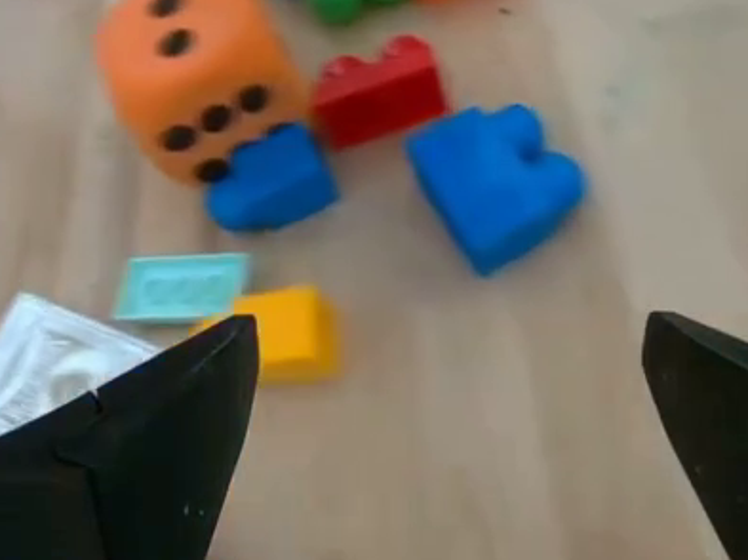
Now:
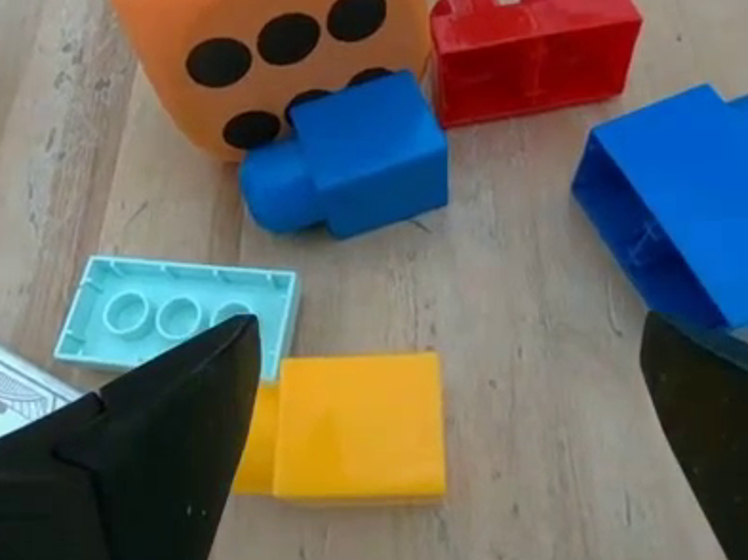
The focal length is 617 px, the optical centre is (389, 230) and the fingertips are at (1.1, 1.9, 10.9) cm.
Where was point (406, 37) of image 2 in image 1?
[289, 103]
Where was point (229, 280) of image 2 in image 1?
[211, 262]
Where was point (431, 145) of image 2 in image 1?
[311, 168]
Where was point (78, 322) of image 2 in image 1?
[127, 298]
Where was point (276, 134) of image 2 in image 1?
[228, 170]
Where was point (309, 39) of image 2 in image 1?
[227, 116]
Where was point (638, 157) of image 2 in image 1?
[433, 158]
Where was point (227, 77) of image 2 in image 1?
[186, 144]
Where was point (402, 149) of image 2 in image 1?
[295, 172]
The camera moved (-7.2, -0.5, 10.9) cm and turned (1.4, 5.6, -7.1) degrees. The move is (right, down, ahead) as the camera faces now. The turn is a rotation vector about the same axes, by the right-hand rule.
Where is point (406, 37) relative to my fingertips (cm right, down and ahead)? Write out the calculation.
Same point in image 1: (289, 103)
Lens distortion: small
Corrected for the turn = (289, 103) rotated by (-1.4, -5.6, 7.1) degrees = (243, 101)
Shift in x = 243 - 406 = -163 px
Pixels from centre = 243 - 389 = -146 px
Depth = (focal length * move right - pixels from centre * move ahead) / shift = (617 * (-7.2) - (-146) * 10.9) / (-163) = (-4442.4 - (-1591.4)) / (-163) = -2851 / (-163) = 17.5 cm
Right of the camera = (x - centre x) * depth / focal length = (406 - 389) * 17.5 / 617 = 0.5 cm
Down from the camera = (y - centre y) * depth / focal length = (37 - 230) * 17.5 / 617 = -5.5 cm
Offset = (right, down, depth) - fingertips = (0.5, -5.5, 17.5) - (1.1, 1.9, 10.9) = (-0.6, -7.4, 6.6) cm
Between the fingers? no
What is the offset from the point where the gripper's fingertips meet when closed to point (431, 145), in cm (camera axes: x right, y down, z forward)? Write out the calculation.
Same point in image 1: (311, 168)
Lens distortion: small
Corrected for the turn = (311, 168) rotated by (-1.4, -5.6, 7.1) degrees = (257, 169)
Shift in x = 257 - 431 = -174 px
Pixels from centre = 257 - 389 = -132 px
Depth = (focal length * move right - pixels from centre * move ahead) / shift = (617 * (-7.2) - (-132) * 10.9) / (-174) = (-4442.4 - (-1438.8)) / (-174) = -3003.6 / (-174) = 17.3 cm
Right of the camera = (x - centre x) * depth / focal length = (431 - 389) * 17.3 / 617 = 1.2 cm
Down from the camera = (y - centre y) * depth / focal length = (145 - 230) * 17.3 / 617 = -2.4 cm
Offset = (right, down, depth) - fingertips = (1.2, -2.4, 17.3) - (1.1, 1.9, 10.9) = (0.1, -4.3, 6.4) cm
Between the fingers? no
